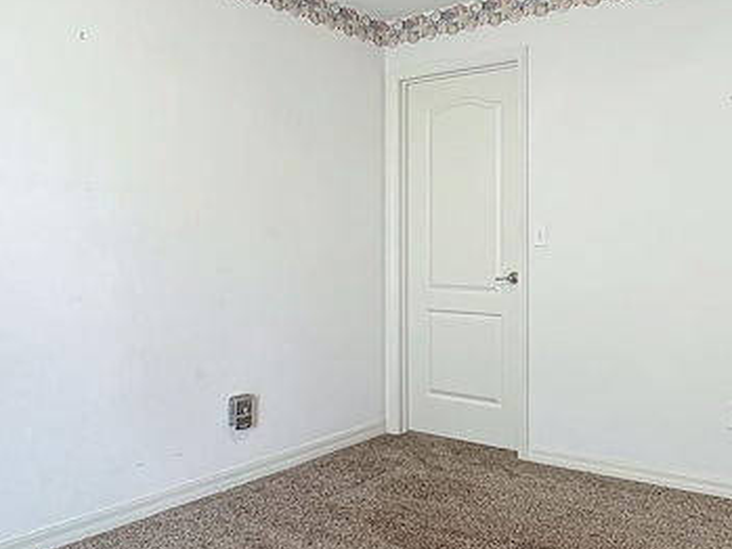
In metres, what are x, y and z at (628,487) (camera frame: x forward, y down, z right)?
(3.15, 0.92, 1.15)

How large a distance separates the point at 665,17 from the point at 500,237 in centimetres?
130

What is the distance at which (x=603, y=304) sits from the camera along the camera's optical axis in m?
3.31

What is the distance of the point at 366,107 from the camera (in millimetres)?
3940

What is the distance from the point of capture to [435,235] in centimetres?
399

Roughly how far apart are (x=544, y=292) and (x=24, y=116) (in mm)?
2344

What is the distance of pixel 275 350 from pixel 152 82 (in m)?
1.32

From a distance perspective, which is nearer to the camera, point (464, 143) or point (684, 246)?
point (684, 246)

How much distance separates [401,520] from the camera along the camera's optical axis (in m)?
2.82

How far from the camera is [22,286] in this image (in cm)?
252

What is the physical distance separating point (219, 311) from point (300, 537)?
1.02m

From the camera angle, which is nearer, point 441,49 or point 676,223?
point 676,223

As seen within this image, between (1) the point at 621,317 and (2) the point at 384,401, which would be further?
(2) the point at 384,401

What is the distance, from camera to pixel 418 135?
401 centimetres

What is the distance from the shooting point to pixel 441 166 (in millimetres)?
3932

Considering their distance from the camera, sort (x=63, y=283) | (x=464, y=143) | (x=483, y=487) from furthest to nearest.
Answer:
(x=464, y=143) > (x=483, y=487) > (x=63, y=283)

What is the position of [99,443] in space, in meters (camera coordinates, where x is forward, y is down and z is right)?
(2.76, 0.62, -0.98)

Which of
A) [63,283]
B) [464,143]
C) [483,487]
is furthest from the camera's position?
[464,143]

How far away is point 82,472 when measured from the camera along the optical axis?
2713 mm

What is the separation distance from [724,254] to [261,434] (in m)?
2.18

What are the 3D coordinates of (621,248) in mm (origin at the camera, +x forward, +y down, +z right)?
(3241, -122, 1168)

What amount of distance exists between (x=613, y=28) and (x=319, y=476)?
2.45 metres

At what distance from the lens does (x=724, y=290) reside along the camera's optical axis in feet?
9.75
